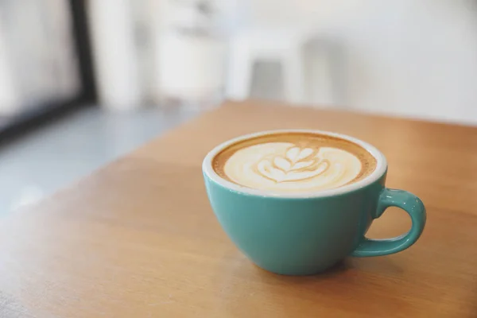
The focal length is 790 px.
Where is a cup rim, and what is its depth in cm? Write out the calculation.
Location: (304, 194)
Opposite edges: (202, 167), (386, 167)
Apparent size = 386 - 202 = 184 px
True size ~ 10.3 cm
Depth = focal length * true size / apparent size = 790 * 10.3 / 184 = 44.2 cm
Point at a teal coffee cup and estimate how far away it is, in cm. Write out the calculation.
Location: (308, 215)
Opposite edges: (213, 209), (424, 222)
Apparent size = sqrt((424 - 213)**2 + (222 - 209)**2) = 211 px
True size ~ 11.7 cm
Depth = focal length * true size / apparent size = 790 * 11.7 / 211 = 43.8 cm
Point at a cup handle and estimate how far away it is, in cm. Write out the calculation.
Location: (400, 240)
Opposite edges: (368, 256), (415, 195)
Apparent size = sqrt((415 - 368)**2 + (256 - 195)**2) = 77 px
True size ~ 4.3 cm
Depth = focal length * true size / apparent size = 790 * 4.3 / 77 = 44.1 cm
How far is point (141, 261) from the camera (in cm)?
48.1
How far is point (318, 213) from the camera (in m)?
0.423
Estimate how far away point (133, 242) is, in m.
0.503
